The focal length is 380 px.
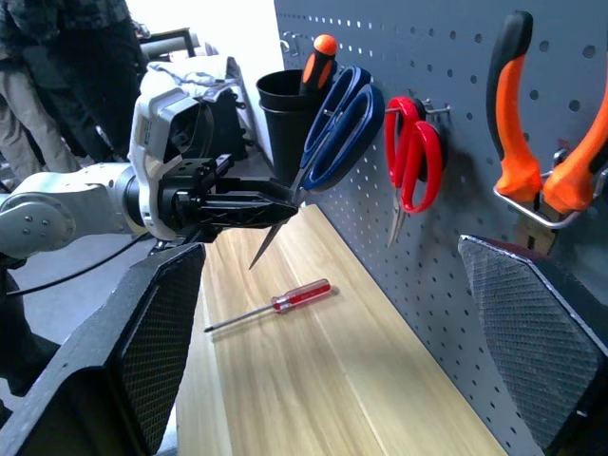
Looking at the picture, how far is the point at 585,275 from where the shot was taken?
0.19 metres

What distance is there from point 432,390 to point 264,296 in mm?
252

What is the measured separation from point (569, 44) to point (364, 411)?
0.34 metres

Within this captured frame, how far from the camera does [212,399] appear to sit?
1.368ft

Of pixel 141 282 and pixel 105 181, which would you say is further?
pixel 105 181

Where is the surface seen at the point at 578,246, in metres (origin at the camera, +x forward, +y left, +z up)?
(0.190, -0.145, -0.011)

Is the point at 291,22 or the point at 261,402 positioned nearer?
the point at 261,402

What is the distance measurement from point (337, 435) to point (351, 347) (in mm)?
103

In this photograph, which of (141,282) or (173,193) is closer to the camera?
(141,282)

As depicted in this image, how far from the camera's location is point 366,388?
39.3 cm

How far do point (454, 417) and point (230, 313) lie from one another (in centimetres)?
30.1

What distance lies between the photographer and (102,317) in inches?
2.58

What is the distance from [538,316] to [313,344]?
15.85 inches

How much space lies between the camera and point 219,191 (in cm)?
32.1

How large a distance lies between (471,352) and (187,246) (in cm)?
31.8

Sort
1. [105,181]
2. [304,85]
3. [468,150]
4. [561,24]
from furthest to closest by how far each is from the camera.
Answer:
1. [304,85]
2. [105,181]
3. [468,150]
4. [561,24]

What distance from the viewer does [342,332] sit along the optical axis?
460 millimetres

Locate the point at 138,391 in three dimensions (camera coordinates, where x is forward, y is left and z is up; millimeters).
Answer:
(64, 27, -28)

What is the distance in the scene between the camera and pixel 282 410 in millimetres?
390

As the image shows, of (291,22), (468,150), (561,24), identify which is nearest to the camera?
(561,24)

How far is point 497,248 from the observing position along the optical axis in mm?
86

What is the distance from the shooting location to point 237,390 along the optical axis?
41.9 centimetres

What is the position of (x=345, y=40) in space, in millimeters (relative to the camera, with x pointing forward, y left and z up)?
(382, -50, 190)
